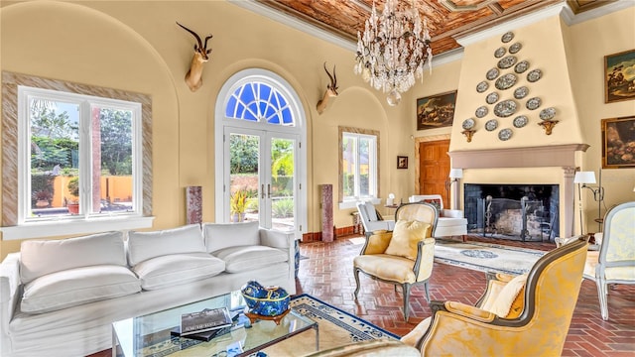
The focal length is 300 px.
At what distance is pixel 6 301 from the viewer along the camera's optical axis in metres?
1.94

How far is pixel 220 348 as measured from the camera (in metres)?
1.77

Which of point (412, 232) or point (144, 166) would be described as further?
point (144, 166)

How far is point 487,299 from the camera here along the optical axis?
1980mm

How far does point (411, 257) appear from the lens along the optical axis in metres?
3.15

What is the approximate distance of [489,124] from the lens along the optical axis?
6.33m

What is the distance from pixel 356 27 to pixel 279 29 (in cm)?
163

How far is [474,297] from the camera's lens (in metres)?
3.30

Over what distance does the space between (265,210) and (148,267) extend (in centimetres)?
294

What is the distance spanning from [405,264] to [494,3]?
5.27m

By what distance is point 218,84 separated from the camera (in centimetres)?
484

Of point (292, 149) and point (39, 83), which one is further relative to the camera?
point (292, 149)

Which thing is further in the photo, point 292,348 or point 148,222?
point 148,222

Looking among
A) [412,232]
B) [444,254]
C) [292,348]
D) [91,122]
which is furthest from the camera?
[444,254]

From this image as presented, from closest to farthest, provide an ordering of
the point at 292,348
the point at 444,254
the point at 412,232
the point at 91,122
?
the point at 292,348, the point at 412,232, the point at 91,122, the point at 444,254

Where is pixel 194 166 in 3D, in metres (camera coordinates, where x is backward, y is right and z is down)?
(-4.60, -1.85, -0.19)

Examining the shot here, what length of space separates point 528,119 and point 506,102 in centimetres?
53

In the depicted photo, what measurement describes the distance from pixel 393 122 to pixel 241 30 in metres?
4.47

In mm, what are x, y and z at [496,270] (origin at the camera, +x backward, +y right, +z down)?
(-4270, 2509, 1286)

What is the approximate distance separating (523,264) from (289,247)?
3.61 m

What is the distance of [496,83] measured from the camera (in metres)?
6.28

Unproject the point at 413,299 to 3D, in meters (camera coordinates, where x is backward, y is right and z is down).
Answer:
(-3.27, 1.03, 1.30)

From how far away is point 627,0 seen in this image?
209 inches
